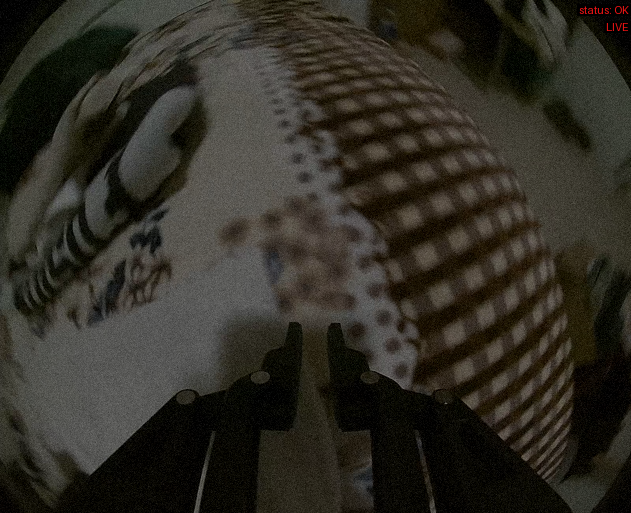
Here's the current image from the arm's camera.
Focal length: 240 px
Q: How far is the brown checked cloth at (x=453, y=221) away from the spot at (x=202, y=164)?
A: 236 mm.
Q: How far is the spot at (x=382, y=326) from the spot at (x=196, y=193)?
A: 194 mm.
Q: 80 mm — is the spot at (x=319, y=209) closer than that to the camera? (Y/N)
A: N.
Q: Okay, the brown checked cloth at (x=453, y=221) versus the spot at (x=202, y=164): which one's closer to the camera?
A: The brown checked cloth at (x=453, y=221).
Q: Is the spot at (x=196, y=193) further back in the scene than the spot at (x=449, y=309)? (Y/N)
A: Y.
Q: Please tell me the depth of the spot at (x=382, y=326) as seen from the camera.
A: 164 mm.
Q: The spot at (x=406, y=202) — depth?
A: 179 mm.
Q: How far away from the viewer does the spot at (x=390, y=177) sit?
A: 185 mm.
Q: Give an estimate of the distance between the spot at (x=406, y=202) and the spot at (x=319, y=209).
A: 70 mm.
